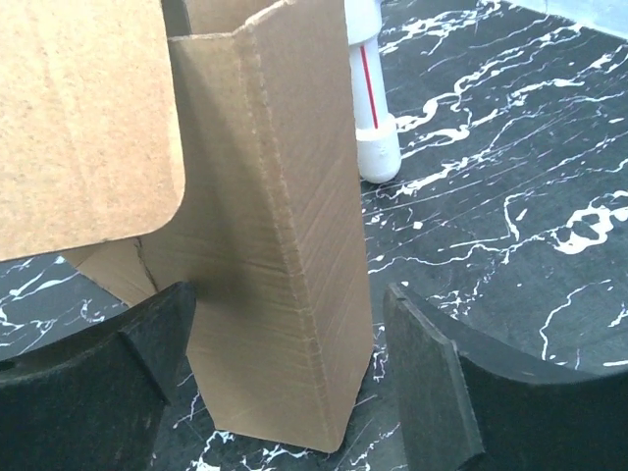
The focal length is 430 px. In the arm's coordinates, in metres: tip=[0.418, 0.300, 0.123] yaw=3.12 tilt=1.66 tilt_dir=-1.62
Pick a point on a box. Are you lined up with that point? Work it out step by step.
Box: at (262, 237)
Spot straight below the gripper: (285, 290)
Gap right in the picture ≈ 0.002 m
Gap up in the picture ≈ -0.007 m (measured in the arm's xy plane; from this camera angle, the point appears above the landing spot)
Picture right, in the arm's axes = (cos(yaw), sin(yaw)) = (cos(3.12), sin(3.12)) = (-1.000, 0.022)
Picture up, in the arm's axes = (-sin(yaw), cos(yaw)) = (-0.022, -1.000)
Move = gap right × picture right + gap up × picture up = 0.002 × (-1.000, 0.022) + (-0.007) × (-0.022, -1.000) = (-0.002, 0.007) m
Goal = tip + move = (0.418, 0.300) + (-0.002, 0.007) = (0.416, 0.307) m
Distance to move = √((-0.002)² + 0.007²) = 0.007 m
Lined up (within 0.02 m)? 0.007 < 0.02, so yes
